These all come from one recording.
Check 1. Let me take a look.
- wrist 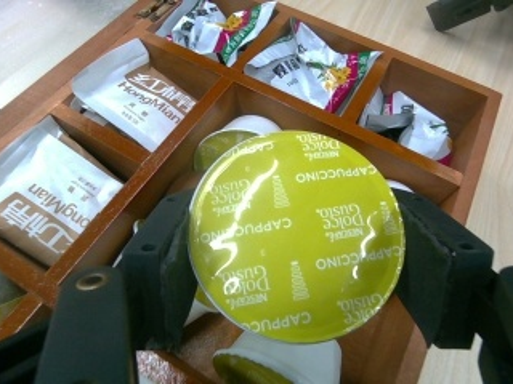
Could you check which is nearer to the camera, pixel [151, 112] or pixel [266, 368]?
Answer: pixel [266, 368]
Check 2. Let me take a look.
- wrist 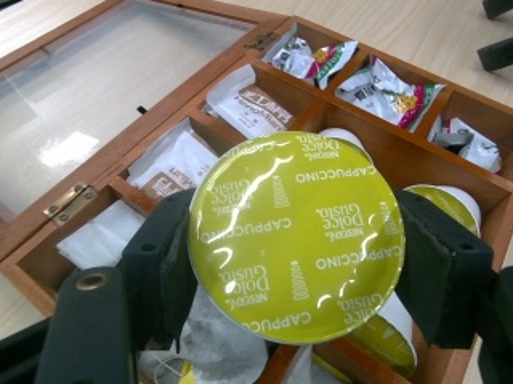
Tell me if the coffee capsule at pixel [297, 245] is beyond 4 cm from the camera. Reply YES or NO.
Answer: YES
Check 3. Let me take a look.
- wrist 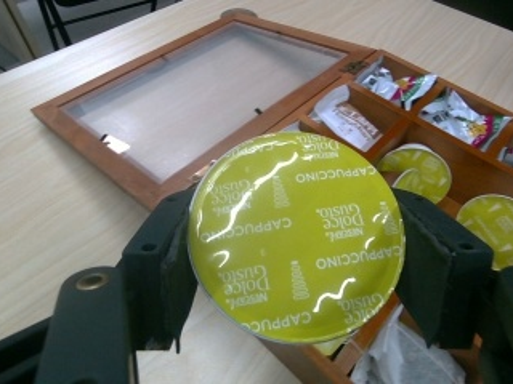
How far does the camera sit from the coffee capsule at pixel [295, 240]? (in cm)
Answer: 8.6
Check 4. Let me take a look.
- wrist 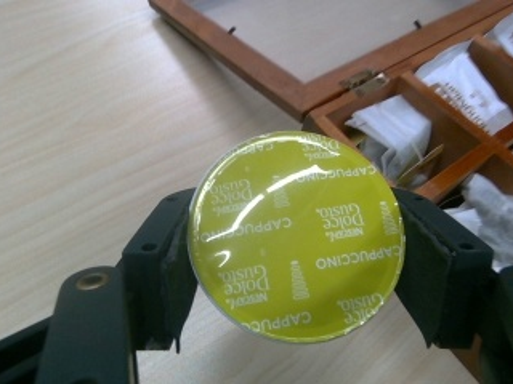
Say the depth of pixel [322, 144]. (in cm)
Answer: 9.0
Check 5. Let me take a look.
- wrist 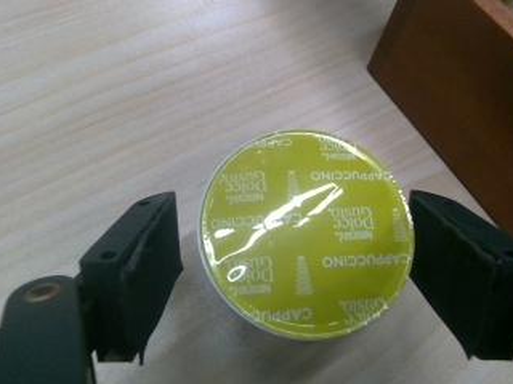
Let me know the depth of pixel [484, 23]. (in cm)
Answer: 9.6
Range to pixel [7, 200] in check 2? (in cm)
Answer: 22.6
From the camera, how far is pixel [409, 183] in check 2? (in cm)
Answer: 22.9
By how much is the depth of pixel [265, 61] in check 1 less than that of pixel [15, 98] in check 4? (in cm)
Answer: 4.9
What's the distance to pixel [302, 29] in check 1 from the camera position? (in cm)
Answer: 20.3
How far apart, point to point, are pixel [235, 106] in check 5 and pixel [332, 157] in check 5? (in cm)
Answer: 6.2
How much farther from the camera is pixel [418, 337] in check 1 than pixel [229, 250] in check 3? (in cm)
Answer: 3.9
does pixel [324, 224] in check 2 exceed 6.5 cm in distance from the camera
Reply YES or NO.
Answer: YES
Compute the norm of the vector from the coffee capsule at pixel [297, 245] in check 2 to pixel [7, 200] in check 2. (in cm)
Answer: 22.2
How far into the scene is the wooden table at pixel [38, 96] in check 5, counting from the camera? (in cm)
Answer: 13.7
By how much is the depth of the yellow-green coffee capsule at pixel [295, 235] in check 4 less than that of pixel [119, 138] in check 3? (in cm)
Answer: 21.7
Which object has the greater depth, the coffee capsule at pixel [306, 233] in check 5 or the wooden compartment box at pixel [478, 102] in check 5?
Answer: wooden compartment box
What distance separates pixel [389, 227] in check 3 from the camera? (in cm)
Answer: 8.8
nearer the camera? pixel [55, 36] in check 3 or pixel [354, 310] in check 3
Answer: pixel [354, 310] in check 3
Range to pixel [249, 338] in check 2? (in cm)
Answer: 14.5
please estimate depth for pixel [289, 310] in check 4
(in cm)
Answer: 8.2
